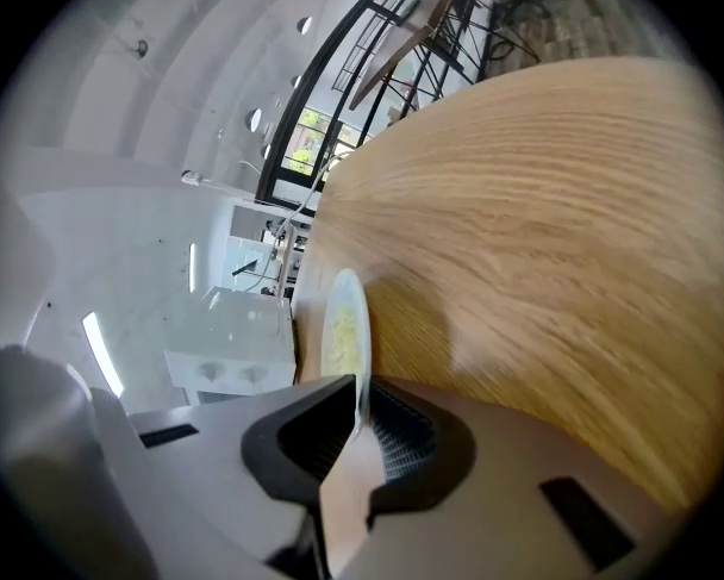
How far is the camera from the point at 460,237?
8.7 centimetres

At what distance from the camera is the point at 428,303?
0.327ft

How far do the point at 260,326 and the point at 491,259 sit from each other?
0.43 metres

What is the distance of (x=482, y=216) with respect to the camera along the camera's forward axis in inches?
2.97

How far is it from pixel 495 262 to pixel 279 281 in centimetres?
195.1

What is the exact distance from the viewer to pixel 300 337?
0.38 m

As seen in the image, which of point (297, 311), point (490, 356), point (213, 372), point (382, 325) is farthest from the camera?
point (297, 311)

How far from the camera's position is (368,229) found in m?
0.18

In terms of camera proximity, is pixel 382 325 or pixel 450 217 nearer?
pixel 450 217

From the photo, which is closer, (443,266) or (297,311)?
(443,266)

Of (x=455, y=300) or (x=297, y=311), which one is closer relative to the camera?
(x=455, y=300)

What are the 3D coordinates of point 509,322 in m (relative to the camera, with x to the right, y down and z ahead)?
(0.058, 0.013, 0.059)

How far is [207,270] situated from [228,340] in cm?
540.0

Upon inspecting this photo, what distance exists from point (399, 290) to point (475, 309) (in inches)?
2.24

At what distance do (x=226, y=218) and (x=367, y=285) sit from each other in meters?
5.31

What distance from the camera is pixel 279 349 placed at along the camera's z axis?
33.0cm

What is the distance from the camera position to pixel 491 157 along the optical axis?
7.1 centimetres

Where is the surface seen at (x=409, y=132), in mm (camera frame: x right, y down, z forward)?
(47, -158, 144)

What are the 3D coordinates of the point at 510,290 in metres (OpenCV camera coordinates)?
(0.060, 0.000, 0.061)

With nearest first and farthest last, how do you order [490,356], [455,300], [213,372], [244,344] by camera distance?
[490,356]
[455,300]
[213,372]
[244,344]

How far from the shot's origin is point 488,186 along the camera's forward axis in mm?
73

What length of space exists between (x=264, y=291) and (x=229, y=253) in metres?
1.49

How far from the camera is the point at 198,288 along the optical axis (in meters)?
3.99
